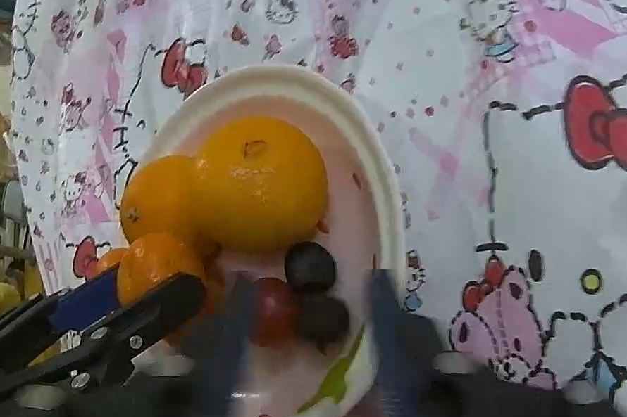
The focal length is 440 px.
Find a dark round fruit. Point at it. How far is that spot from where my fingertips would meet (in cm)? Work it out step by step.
Where the fingertips would meet: pixel (313, 294), depth ≈ 12.9 cm
Dark round fruit: pixel (309, 266), depth ≈ 18.4 cm
Ahead = object depth - fingertip depth = 18.4 - 12.9 = 5.5 cm
Right of the fingertips ≈ -0.1 cm
Down from the fingertips ≈ 0.3 cm
Distance = sqrt(ahead^2 + right^2 + down^2) = sqrt(5.5^2 + (-0.1)^2 + 0.3^2) = 5.5 cm
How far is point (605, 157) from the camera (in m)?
0.115
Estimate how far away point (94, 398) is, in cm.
7.1
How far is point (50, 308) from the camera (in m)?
0.174
